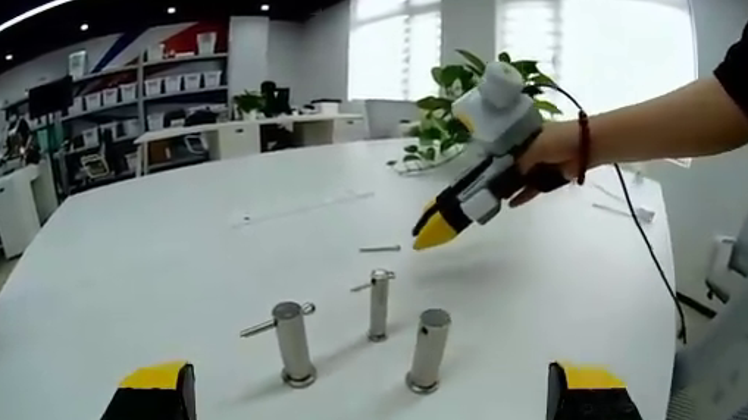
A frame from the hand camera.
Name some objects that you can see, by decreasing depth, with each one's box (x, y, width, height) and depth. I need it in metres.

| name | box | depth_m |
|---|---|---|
| white storage box | [182, 72, 19, 19] | 4.049 |
| white storage box | [197, 32, 20, 24] | 3.967 |
| white storage box | [165, 75, 17, 19] | 3.874 |
| white storage box | [119, 82, 18, 21] | 3.463 |
| white desk | [134, 113, 233, 63] | 2.668 |
| green potted plant | [403, 50, 158, 114] | 0.790 |
| metal cylindrical pin | [272, 301, 44, 87] | 0.197 |
| metal cylindrical pin | [406, 308, 45, 86] | 0.174 |

